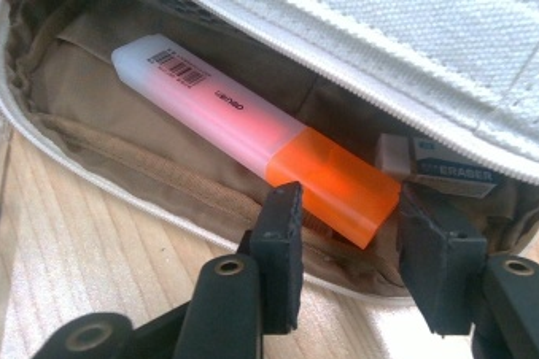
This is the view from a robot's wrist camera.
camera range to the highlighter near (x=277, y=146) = 0.107 m
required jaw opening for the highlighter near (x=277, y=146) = 0.023 m
